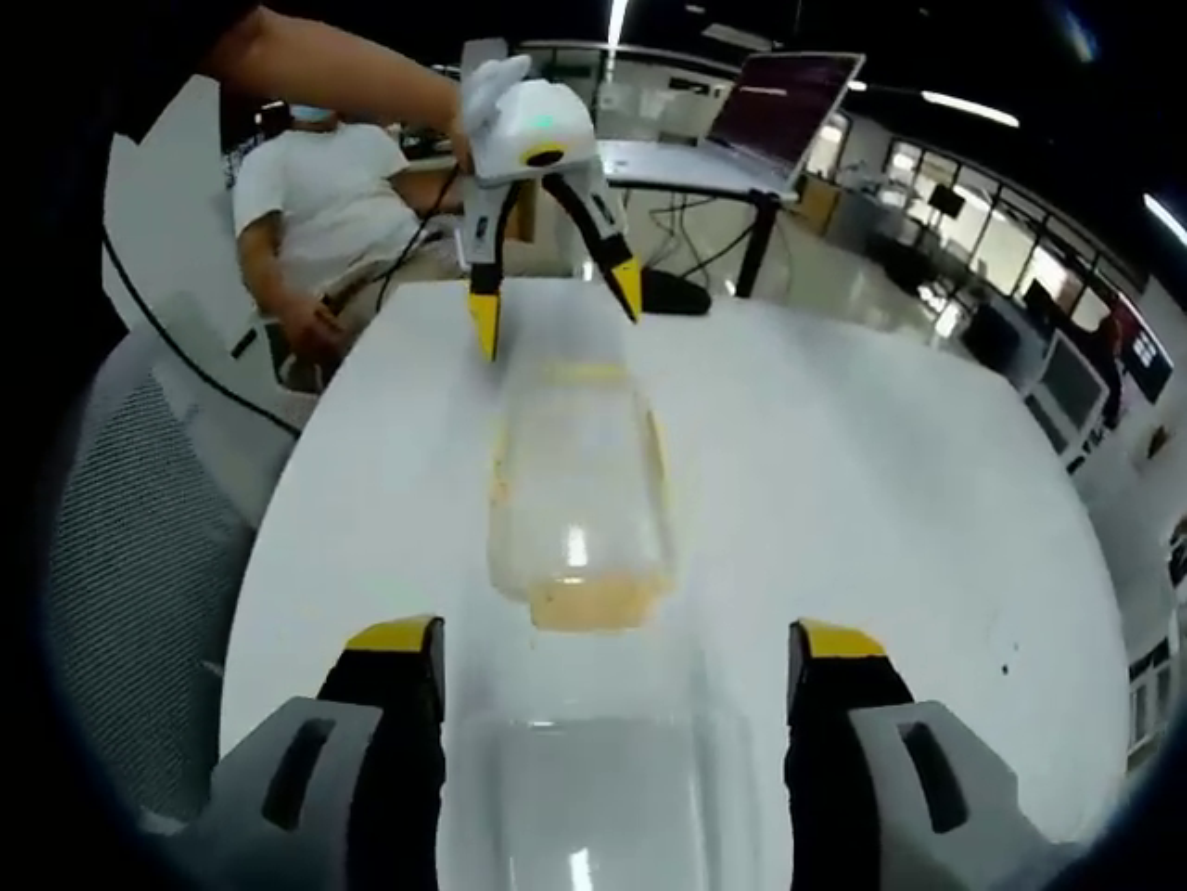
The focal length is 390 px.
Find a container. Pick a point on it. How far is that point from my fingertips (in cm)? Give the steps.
Where the fingertips would meet: at (642, 612), depth ~ 12.8 cm
Container: at (579, 492), depth ~ 24.8 cm
Forward = object depth - fingertip depth = 24.8 - 12.8 = 12.0 cm
Right of the fingertips ~ -3.0 cm
Down from the fingertips ~ -2.9 cm
Distance = sqrt(forward**2 + right**2 + down**2) = sqrt(12.0**2 + (-3.0)**2 + (-2.9)**2) = 12.7 cm
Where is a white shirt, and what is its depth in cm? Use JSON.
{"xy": [344, 214], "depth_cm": 55.5}
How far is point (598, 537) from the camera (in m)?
0.228
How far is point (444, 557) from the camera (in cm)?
20.8
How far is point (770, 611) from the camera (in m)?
0.205
